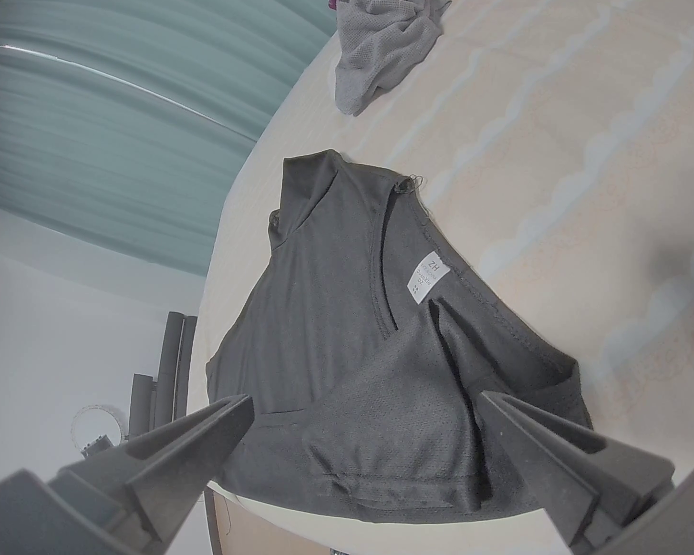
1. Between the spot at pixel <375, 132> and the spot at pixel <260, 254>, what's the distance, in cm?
30.2 cm
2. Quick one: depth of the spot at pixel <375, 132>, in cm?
26.4 cm
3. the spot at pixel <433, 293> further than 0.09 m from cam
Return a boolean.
True
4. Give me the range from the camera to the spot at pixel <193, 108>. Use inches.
45.9 in
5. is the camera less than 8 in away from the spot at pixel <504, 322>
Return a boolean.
True
